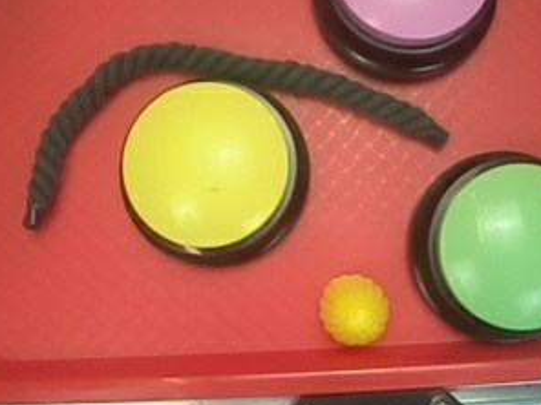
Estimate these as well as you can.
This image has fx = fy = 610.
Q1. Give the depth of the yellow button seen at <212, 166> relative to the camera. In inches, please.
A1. 10.1in

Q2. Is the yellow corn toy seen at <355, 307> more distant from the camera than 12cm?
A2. yes

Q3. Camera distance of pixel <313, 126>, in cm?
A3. 28.9cm

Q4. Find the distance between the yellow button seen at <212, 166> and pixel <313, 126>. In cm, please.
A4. 6.0cm

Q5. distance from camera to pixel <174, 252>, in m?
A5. 0.272m

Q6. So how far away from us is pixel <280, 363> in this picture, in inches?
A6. 10.6in

